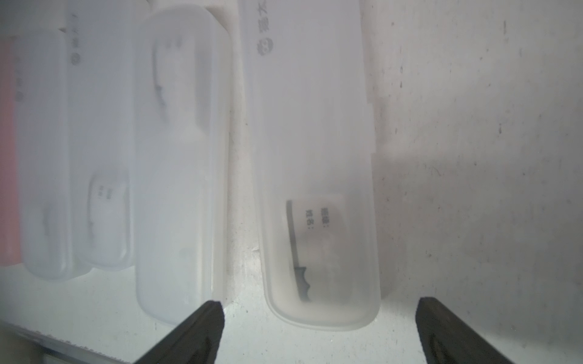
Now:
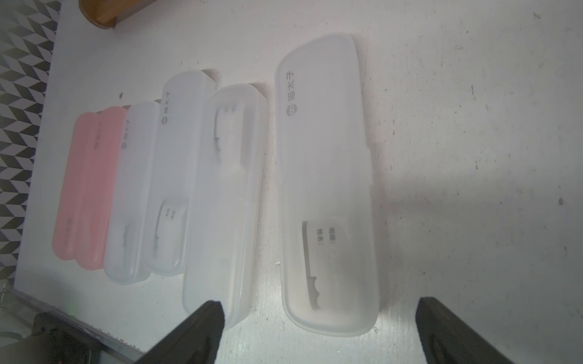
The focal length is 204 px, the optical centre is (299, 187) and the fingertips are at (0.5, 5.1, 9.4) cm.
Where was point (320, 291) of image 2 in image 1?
[311, 283]
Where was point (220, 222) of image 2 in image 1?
[176, 203]
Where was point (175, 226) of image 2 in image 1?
[115, 208]
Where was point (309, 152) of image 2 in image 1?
[292, 109]
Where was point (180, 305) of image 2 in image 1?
[135, 301]
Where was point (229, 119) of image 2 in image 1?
[174, 59]
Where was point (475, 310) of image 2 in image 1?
[484, 292]
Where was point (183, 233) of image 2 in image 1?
[127, 217]
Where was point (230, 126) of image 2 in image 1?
[177, 70]
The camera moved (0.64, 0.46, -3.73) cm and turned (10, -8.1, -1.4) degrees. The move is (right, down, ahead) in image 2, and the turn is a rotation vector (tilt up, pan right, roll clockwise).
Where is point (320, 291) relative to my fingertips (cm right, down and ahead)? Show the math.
In image 1: (311, 283)
Lens distortion: small
Corrected for the turn = (311, 283) rotated by (-10, 8.1, 1.4) degrees = (340, 334)
Parallax in y = 334 - 291 = 43 px
Pixels from centre = 334 - 187 = 147 px
Depth = (focal length * move down - pixels from centre * move ahead) / parallax = (204 * 0.46 - 147 * (-3.73)) / 43 = (93.84 - (-548.31)) / 43 = 642.15 / 43 = 14.9 cm
Right of the camera: about 1.5 cm
Down from the camera: about 7.1 cm
Offset = (right, down, depth) - fingertips = (1.5, 7.1, 14.9) - (0.5, 5.1, 9.4) = (1.0, 2.0, 5.5) cm
Is that point where the fingertips would close? no
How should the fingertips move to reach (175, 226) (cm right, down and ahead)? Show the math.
In image 1: (115, 208)
Lens distortion: small
Corrected for the turn = (115, 208) rotated by (-10, 8.1, 1.4) degrees = (156, 237)
Parallax in x = 156 - 175 = -19 px
Pixels from centre = 156 - 299 = -143 px
Depth = (focal length * move right - pixels from centre * move ahead) / parallax = (204 * 0.64 - (-143) * (-3.73)) / (-19) = (130.56 - 533.39) / (-19) = -402.83 / (-19) = 21.2 cm
Right of the camera: about -12.9 cm
Down from the camera: about 3.8 cm
Offset = (right, down, depth) - fingertips = (-12.9, 3.8, 21.2) - (0.5, 5.1, 9.4) = (-13.4, -1.3, 11.8) cm
Is that point where the fingertips would close? no
